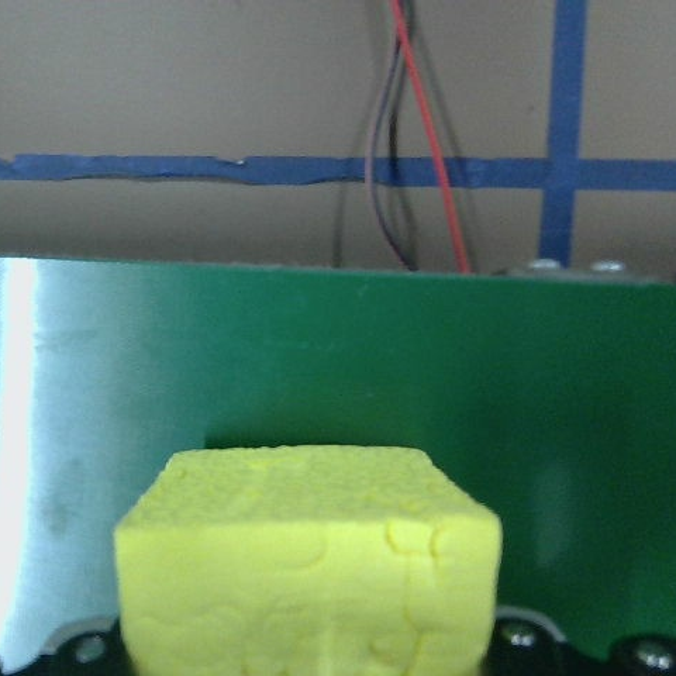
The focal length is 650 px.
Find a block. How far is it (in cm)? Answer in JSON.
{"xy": [289, 559], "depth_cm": 10.5}
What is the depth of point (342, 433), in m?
0.16
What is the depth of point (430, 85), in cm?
21.9
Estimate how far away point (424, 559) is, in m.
0.10
